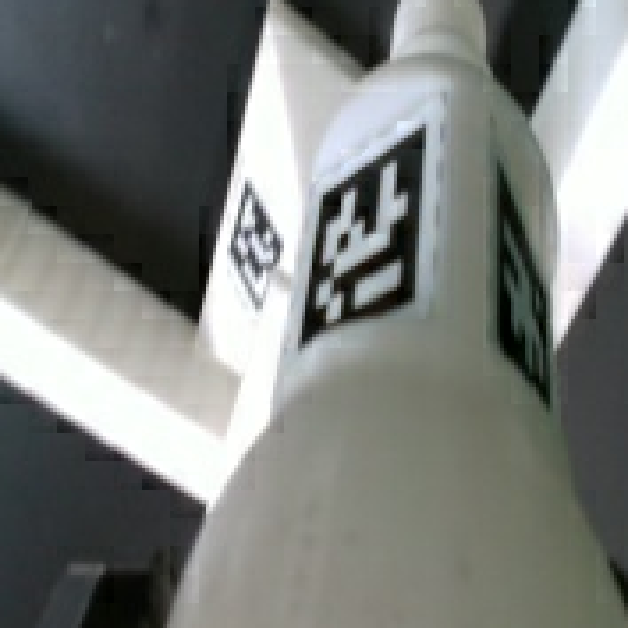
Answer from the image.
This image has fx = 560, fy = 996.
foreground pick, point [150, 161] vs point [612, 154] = point [612, 154]
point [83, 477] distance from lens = 26.6cm
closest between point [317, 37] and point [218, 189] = point [317, 37]
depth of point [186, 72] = 19.2cm
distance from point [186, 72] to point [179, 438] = 7.4cm
